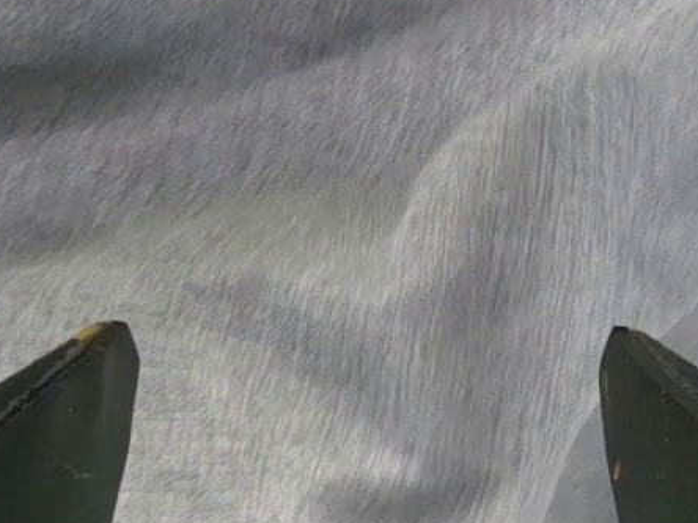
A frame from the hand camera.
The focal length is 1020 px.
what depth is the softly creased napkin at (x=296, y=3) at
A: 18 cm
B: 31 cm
A: 18 cm
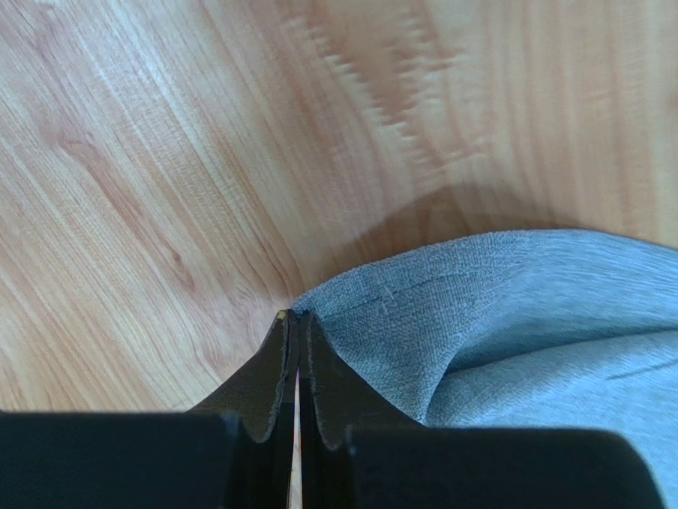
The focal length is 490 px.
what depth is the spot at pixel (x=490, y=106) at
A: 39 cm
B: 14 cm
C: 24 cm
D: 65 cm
B: 14 cm
